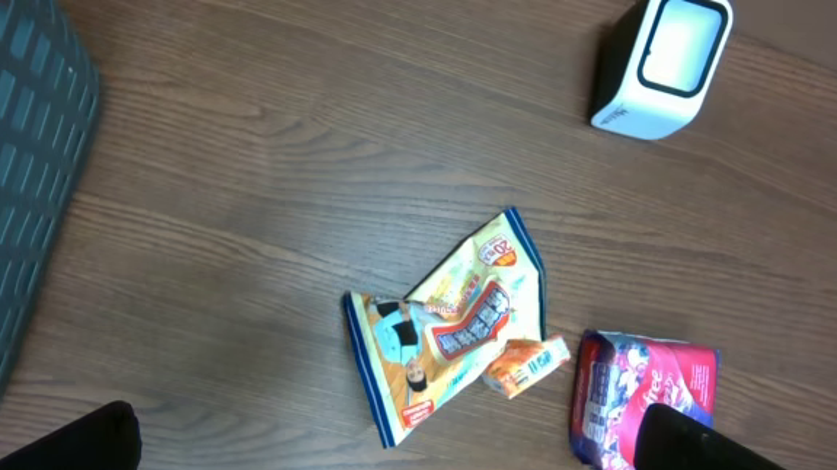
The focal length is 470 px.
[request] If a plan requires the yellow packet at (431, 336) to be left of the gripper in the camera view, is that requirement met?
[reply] no
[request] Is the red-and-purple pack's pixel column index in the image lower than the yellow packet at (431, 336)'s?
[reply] no
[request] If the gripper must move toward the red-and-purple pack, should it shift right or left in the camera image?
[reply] right
